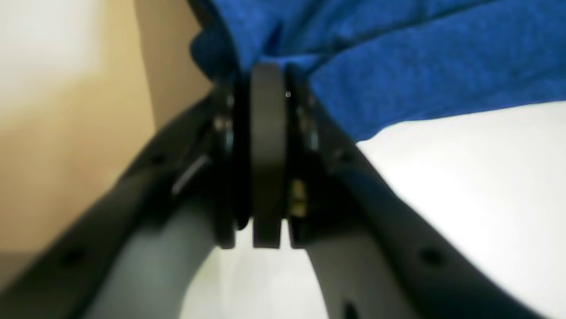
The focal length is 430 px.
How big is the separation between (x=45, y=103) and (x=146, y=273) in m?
0.107

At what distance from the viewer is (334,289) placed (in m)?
0.089

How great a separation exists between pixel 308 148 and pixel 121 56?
0.318 ft

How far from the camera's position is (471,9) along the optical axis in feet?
0.505

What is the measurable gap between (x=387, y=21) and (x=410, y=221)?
0.336 ft

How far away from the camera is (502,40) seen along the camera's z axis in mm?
154

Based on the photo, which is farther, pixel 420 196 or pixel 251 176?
pixel 420 196

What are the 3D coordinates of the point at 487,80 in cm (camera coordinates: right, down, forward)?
(7.2, -2.8, 15.5)

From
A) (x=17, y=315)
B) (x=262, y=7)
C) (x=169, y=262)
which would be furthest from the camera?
(x=262, y=7)

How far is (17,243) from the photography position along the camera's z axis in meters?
0.144

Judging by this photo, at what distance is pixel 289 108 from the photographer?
0.106 meters

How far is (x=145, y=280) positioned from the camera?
2.80 inches

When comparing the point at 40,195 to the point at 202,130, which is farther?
the point at 40,195

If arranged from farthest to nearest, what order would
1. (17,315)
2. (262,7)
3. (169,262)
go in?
(262,7), (169,262), (17,315)

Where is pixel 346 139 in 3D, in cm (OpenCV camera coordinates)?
(1.3, -0.4, 9.2)

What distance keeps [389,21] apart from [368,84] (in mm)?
26

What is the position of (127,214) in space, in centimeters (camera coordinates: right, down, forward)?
(-2.5, 0.9, 6.9)

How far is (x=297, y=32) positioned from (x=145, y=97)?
0.195 feet

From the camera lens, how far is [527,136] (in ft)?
0.546

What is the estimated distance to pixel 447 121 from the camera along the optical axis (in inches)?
6.36

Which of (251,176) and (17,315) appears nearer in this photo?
(17,315)

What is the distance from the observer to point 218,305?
0.495 feet

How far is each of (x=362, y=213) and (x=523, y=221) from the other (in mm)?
118
